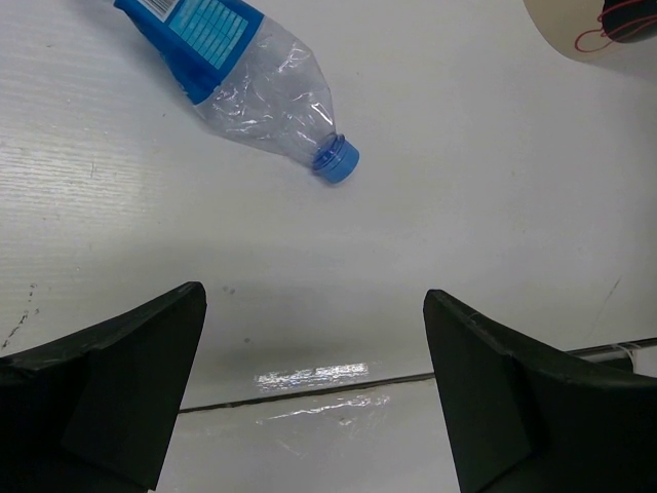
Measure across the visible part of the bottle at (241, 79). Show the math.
Physical span ≈ 7.7 cm
Opposite edges: (199, 113), (295, 38)
Apparent span = √((295 − 199)² + (113 − 38)²) = 122 px
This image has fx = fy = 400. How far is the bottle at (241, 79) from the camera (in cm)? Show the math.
Distance from the camera = focal length × physical span / apparent span = 400 × 7.7 / 122 = 25.2 cm
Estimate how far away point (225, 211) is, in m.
0.284
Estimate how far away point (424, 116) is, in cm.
35.8
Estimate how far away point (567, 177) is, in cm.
45.2
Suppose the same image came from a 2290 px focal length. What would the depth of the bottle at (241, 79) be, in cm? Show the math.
Distance from the camera = focal length × physical span / apparent span = 2290 × 7.7 / 122 = 144.5 cm
